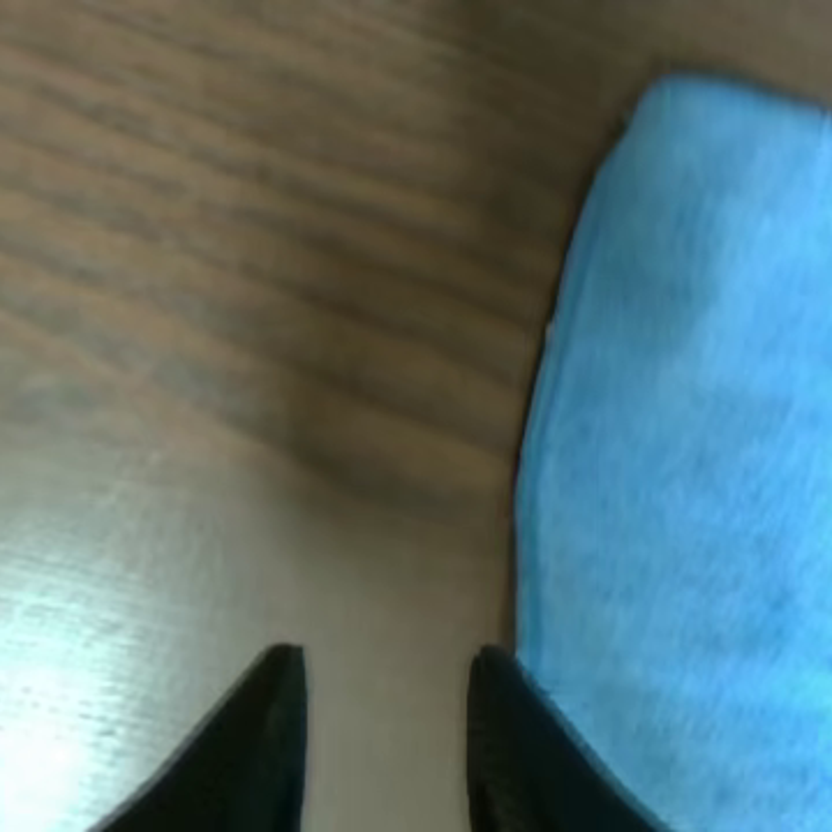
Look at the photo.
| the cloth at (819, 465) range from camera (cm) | 18.7 |
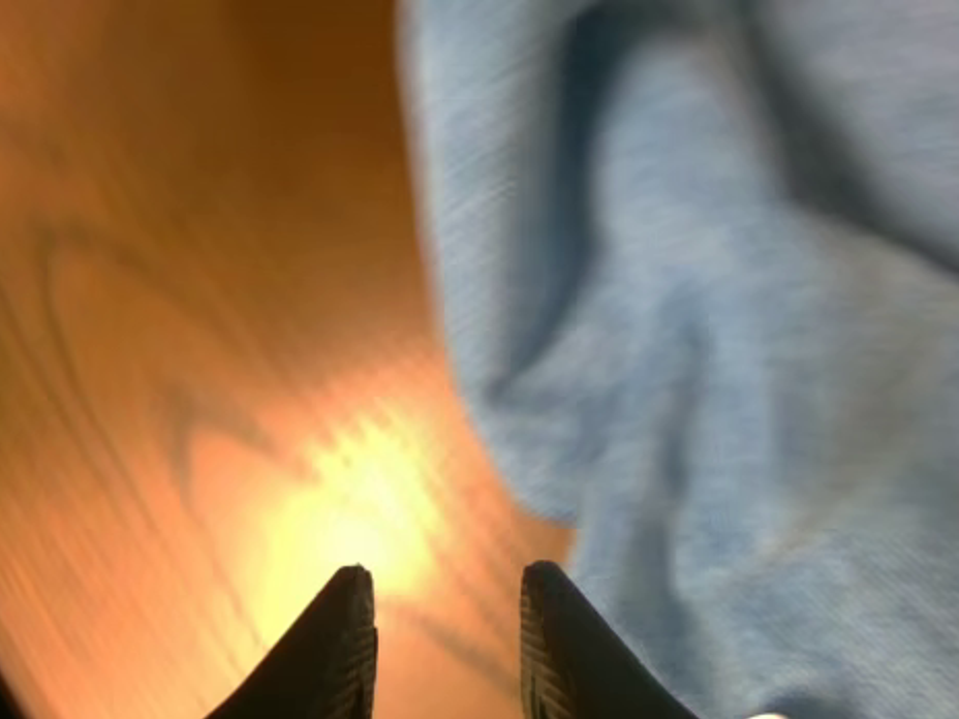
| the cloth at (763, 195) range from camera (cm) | 18.8 |
